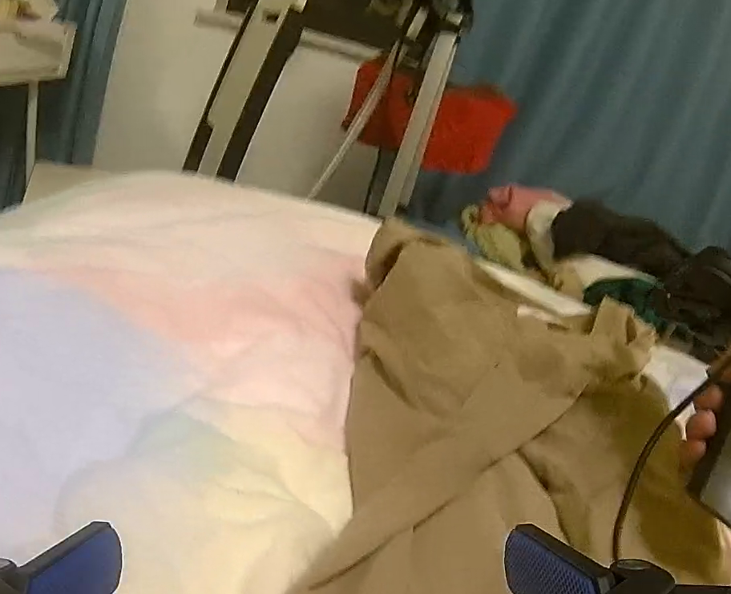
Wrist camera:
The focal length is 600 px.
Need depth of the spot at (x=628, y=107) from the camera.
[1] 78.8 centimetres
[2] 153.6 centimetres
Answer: 2
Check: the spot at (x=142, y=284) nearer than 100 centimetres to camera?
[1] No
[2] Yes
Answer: 2
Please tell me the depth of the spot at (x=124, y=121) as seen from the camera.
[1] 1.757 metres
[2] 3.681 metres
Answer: 1
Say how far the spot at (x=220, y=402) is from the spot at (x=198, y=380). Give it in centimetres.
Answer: 2.4 centimetres
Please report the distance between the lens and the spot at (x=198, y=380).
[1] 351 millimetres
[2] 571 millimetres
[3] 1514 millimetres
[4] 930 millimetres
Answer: 1
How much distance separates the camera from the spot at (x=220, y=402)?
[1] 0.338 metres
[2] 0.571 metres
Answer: 1
